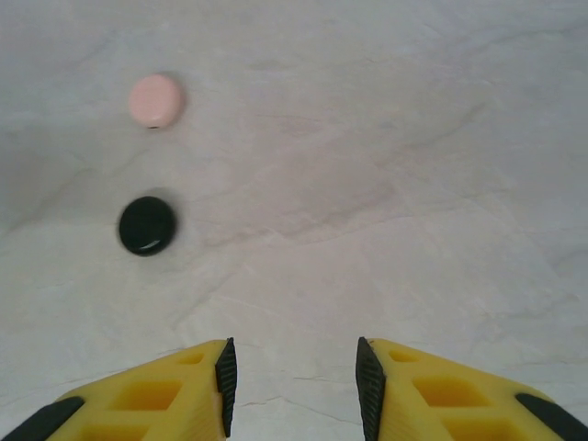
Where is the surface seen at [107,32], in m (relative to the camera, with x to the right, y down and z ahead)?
(-0.186, -0.193, 0.364)

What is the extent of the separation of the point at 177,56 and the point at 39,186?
179 millimetres

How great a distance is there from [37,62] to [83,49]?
54mm

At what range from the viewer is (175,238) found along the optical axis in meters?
0.298

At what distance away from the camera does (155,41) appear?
13.77 inches

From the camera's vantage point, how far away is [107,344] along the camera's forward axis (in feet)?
0.947

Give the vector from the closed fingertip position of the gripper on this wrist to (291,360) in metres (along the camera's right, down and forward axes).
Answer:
(0.000, 0.065, 0.167)

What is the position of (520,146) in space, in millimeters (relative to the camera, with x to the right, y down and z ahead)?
(171, -56, 264)

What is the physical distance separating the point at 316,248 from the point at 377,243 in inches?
1.78

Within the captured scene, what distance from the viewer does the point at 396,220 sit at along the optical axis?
0.882ft

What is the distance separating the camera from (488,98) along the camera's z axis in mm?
277

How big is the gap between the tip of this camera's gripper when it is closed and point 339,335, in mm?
175

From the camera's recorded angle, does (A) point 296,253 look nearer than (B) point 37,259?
Yes

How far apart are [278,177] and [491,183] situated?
160 millimetres

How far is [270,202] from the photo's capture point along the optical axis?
29.0cm

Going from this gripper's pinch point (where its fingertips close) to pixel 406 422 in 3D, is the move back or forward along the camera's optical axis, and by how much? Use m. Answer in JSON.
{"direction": "back", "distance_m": 0.037}

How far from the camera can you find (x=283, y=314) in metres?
0.268

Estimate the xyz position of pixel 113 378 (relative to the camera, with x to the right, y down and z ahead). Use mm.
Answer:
(-34, 30, 69)

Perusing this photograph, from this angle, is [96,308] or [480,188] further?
[96,308]

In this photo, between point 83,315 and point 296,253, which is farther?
point 83,315

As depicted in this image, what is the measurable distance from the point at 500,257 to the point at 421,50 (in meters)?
0.177

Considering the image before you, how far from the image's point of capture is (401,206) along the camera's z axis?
0.888 feet

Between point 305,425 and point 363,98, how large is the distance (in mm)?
252

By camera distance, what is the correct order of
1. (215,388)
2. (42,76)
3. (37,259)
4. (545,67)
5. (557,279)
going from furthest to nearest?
1. (42,76)
2. (37,259)
3. (545,67)
4. (557,279)
5. (215,388)

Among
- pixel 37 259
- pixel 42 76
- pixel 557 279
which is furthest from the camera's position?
pixel 42 76

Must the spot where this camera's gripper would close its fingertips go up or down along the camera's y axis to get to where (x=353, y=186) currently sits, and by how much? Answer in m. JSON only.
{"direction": "up", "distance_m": 0.062}

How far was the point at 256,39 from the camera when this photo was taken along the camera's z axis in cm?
32.8
